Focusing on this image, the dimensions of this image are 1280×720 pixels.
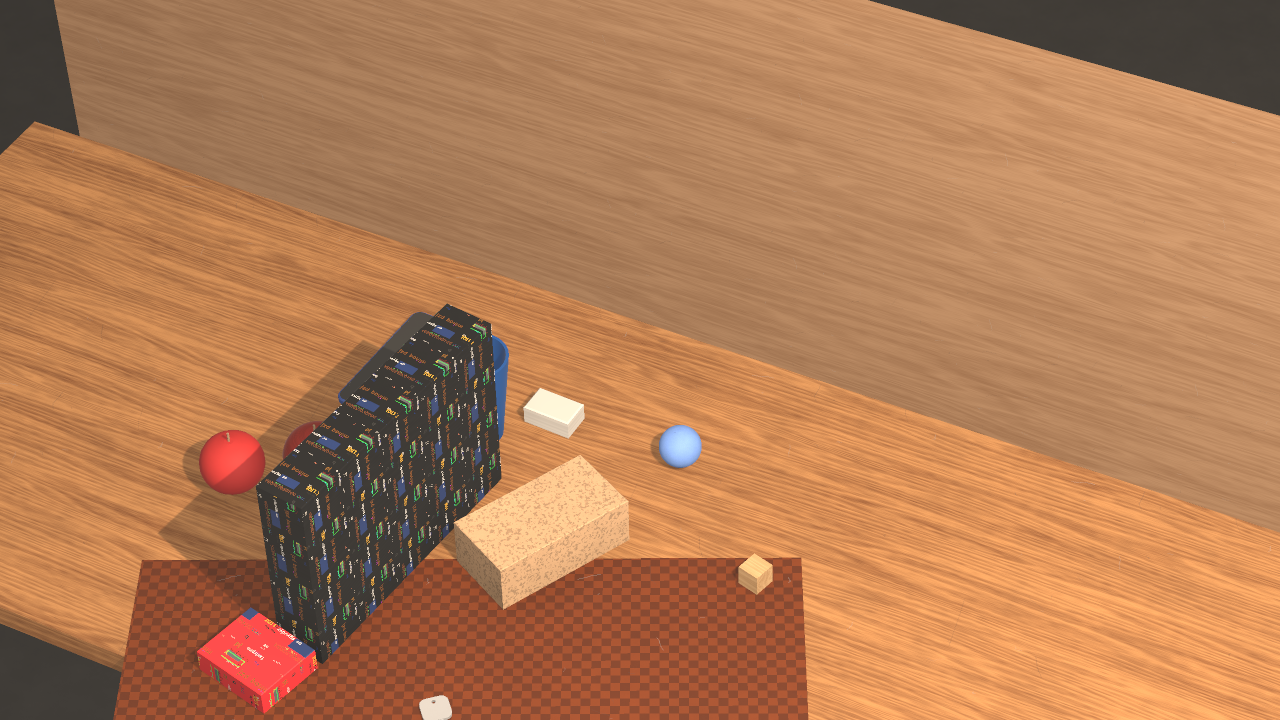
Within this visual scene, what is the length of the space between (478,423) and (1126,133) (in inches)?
26.49

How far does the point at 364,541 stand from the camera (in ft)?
8.757

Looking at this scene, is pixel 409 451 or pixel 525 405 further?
pixel 525 405

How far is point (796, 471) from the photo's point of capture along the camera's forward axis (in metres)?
2.866

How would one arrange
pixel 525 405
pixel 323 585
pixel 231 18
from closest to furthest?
1. pixel 323 585
2. pixel 525 405
3. pixel 231 18

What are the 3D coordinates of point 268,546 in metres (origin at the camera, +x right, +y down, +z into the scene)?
(-0.338, 0.170, 2.618)

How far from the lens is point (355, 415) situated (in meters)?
2.629

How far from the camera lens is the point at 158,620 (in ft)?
8.972

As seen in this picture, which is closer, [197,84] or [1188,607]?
[1188,607]

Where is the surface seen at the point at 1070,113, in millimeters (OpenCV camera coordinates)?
(403, -231, 2695)

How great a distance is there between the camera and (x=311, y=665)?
2678mm

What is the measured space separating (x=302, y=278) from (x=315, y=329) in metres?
0.083

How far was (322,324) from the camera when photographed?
3.031 metres

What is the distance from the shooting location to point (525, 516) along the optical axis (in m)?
2.749

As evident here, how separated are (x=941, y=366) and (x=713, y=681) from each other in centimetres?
49.5

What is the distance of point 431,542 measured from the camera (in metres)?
2.786

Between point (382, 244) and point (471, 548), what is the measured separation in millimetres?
505
